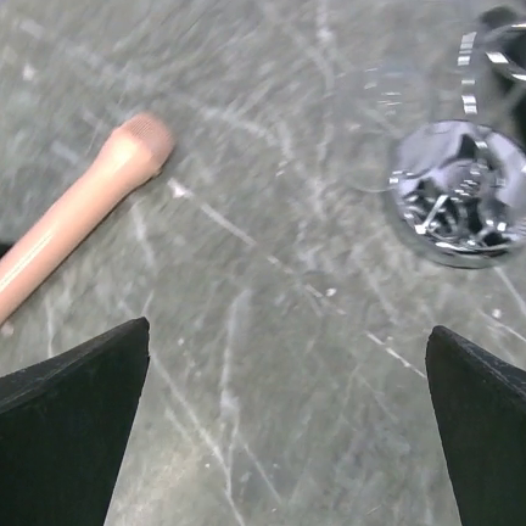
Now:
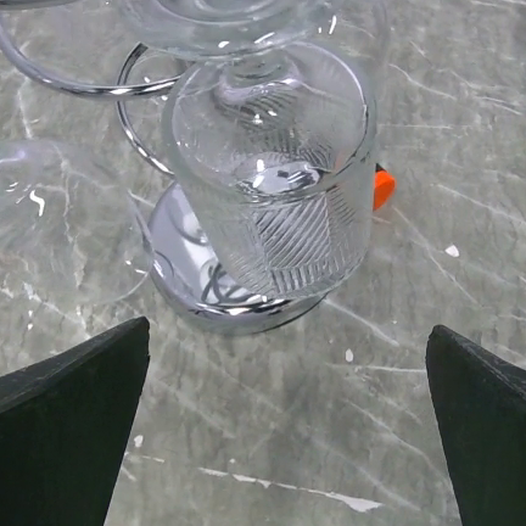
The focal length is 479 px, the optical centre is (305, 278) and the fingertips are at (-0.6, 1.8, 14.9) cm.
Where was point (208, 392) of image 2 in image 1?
[390, 286]
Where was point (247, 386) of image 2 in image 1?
[418, 296]
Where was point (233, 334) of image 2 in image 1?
[422, 255]
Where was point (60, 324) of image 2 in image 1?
[302, 183]
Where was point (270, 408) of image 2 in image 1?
[428, 319]
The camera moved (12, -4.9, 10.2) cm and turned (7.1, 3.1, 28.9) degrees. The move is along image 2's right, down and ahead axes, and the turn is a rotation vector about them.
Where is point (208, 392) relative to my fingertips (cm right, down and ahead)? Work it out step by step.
Match in image 1: (390, 286)
Lens distortion: small
Without the rotation = (390, 286) rotated by (-7.1, -3.1, -28.9) degrees = (373, 307)
Disparity in x = 373 − 208 = 165 px
Pixels from centre = 373 − 305 = 68 px
Depth = (focal length × move right − pixels from centre × move ahead) ÷ disparity = (479 × 12 − 68 × 10.2) ÷ 165 = (5748 − 693.6) ÷ 165 = 5054.4 ÷ 165 = 30.6 cm
Right of the camera = (x − centre x) × depth ÷ focal length = (208 − 305) × 30.6 ÷ 479 = -6.2 cm
Down from the camera = (y − centre y) × depth ÷ focal length = (392 − 278) × 30.6 ÷ 479 = 7.3 cm
From the fingertips = (right, down, depth) − fingertips = (-6.2, 7.3, 30.6) − (-0.6, 1.8, 14.9) = (-5.6, 5.5, 15.7) cm
Would the fingertips close on that exact spot? no
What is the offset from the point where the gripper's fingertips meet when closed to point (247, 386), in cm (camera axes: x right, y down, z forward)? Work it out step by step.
Match in image 1: (418, 296)
Lens distortion: small
Without the rotation = (418, 296) rotated by (-7.1, -3.1, -28.9) degrees = (402, 302)
Disparity in x = 402 − 247 = 155 px
Pixels from centre = 402 − 305 = 97 px
Depth = (focal length × move right − pixels from centre × move ahead) ÷ disparity = (479 × 12 − 97 × 10.2) ÷ 155 = (5748 − 989.4) ÷ 155 = 4758.6 ÷ 155 = 30.7 cm
Right of the camera = (x − centre x) × depth ÷ focal length = (247 − 305) × 30.7 ÷ 479 = -3.7 cm
Down from the camera = (y − centre y) × depth ÷ focal length = (386 − 278) × 30.7 ÷ 479 = 6.9 cm
From the fingertips = (right, down, depth) − fingertips = (-3.7, 6.9, 30.7) − (-0.6, 1.8, 14.9) = (-3.1, 5.1, 15.8) cm
Would the fingertips close on that exact spot? no
